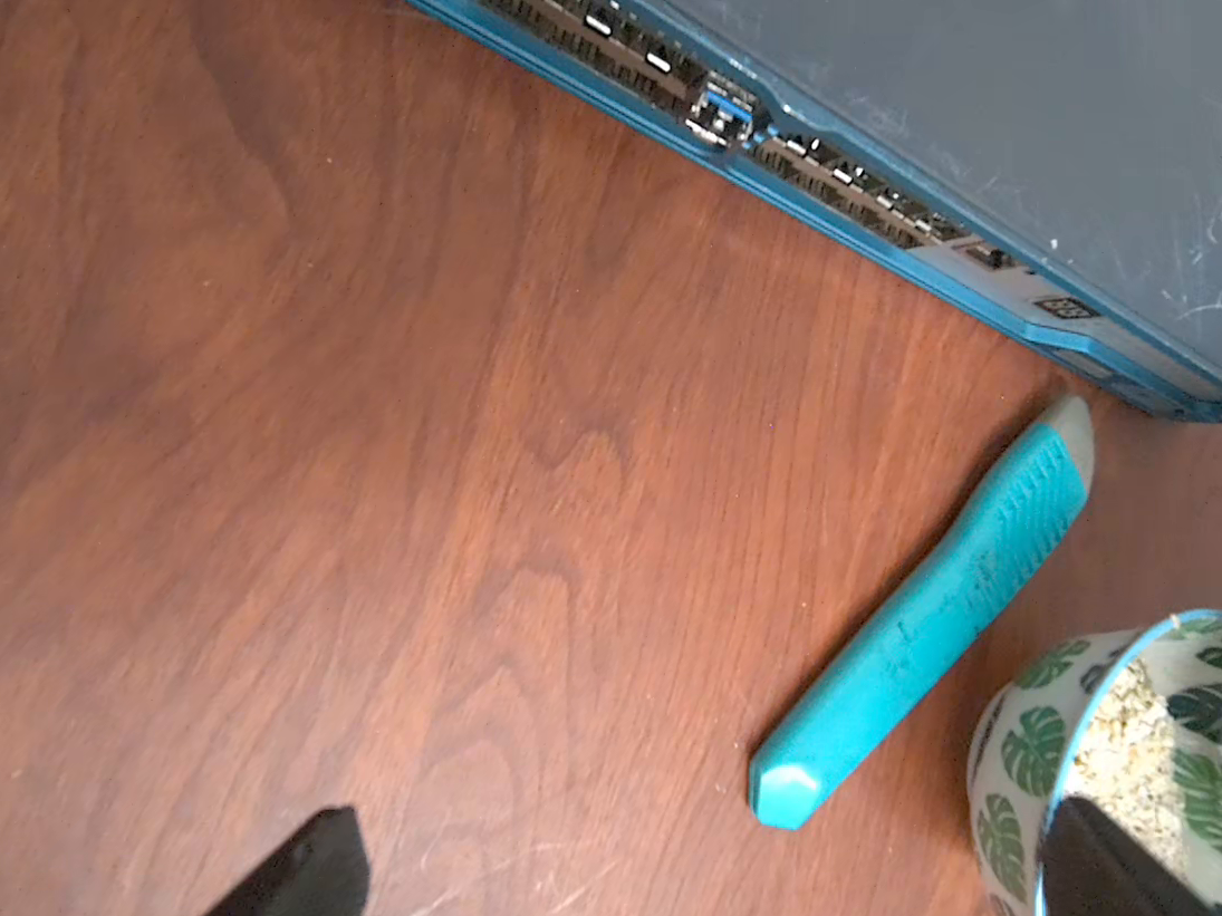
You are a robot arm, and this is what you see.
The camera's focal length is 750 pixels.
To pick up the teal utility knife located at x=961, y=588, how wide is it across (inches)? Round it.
approx. 1 inch
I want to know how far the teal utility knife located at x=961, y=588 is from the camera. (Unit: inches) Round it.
approx. 9 inches
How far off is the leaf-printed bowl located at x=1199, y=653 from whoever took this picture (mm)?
approx. 232 millimetres
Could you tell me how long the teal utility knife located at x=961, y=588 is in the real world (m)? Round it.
approx. 0.15 metres
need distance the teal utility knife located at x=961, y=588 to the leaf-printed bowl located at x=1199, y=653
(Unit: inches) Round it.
approx. 3 inches
